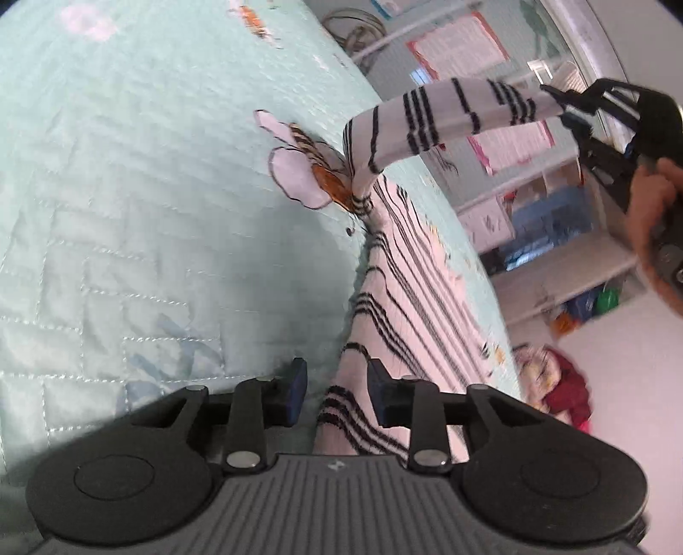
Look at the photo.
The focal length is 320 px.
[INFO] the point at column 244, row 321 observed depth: 15.0 cm.
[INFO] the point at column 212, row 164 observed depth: 17.5 cm.
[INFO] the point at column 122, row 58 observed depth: 12.7 cm.
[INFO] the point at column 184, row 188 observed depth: 14.9 cm.
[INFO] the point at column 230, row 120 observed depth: 21.0 cm.
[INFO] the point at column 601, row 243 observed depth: 235.8 cm.
